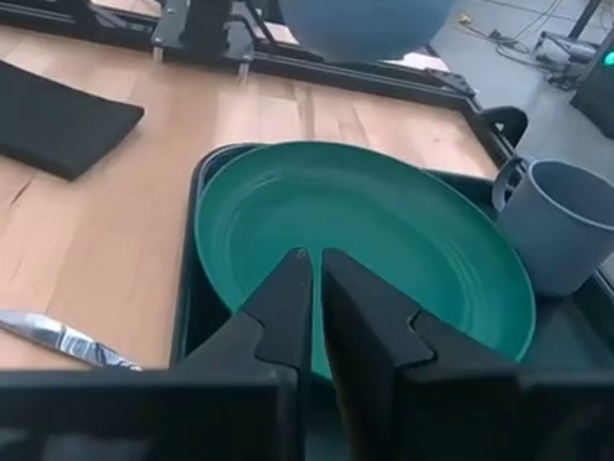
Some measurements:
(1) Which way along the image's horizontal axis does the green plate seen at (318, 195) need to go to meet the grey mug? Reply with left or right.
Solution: right
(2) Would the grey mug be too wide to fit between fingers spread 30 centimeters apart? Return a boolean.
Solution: false
